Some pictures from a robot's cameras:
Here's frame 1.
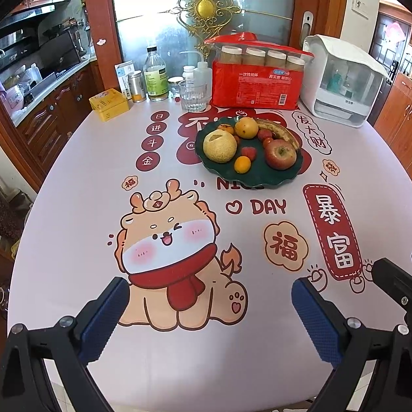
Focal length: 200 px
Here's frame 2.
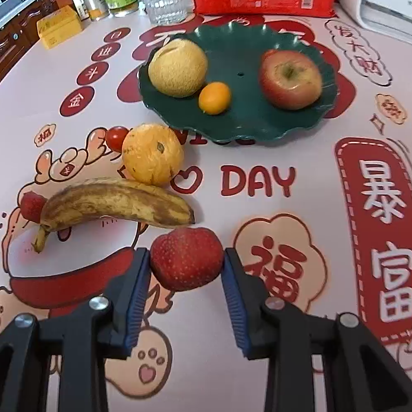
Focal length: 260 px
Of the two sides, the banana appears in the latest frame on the left.
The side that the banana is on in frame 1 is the right.
